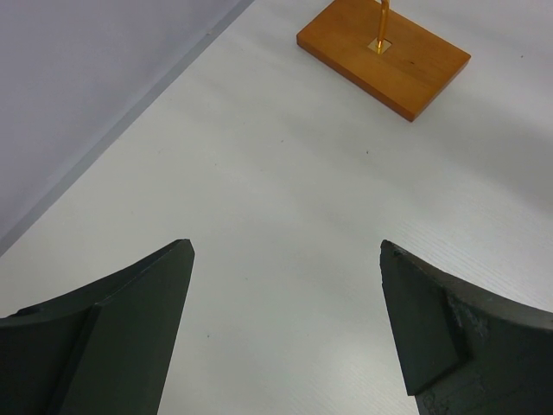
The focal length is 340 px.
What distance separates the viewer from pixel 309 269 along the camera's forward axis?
40.2 cm

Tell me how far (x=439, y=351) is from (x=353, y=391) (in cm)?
31.0

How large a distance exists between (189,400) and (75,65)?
0.43 metres

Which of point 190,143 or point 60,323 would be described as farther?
point 190,143

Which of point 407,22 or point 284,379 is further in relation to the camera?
point 407,22

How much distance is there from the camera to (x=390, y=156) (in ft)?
1.42

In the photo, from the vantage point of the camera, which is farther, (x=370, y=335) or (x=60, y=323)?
(x=370, y=335)

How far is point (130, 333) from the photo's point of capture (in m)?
0.09

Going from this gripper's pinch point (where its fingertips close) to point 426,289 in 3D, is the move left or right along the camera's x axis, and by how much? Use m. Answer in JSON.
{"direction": "right", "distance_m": 0.041}

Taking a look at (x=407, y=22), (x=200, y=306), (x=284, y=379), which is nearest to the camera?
(x=284, y=379)

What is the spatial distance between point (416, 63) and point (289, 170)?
0.735 feet

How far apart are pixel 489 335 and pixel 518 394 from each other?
0.035 ft

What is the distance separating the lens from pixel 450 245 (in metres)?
0.39

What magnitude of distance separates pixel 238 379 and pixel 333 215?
0.22 metres

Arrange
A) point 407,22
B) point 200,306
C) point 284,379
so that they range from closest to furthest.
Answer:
point 284,379
point 200,306
point 407,22

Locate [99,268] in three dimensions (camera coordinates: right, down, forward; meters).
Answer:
(-0.236, 0.079, 0.437)

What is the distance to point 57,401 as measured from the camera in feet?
0.22

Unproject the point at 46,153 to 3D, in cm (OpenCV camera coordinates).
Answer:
(-32.7, -7.6, 46.5)

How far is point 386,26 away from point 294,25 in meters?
0.14

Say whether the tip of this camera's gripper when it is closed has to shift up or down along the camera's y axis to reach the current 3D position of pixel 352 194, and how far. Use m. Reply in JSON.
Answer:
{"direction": "up", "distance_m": 0.036}

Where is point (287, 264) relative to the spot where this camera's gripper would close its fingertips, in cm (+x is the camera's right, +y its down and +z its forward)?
(0.7, 4.9, 25.8)

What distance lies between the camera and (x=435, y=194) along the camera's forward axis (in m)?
0.41

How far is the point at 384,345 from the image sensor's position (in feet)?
1.20

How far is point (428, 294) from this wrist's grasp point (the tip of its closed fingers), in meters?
0.07

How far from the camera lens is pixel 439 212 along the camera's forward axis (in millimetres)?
403

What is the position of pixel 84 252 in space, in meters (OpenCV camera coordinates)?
(-0.263, 0.060, 0.447)

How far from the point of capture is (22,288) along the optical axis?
17.43 inches
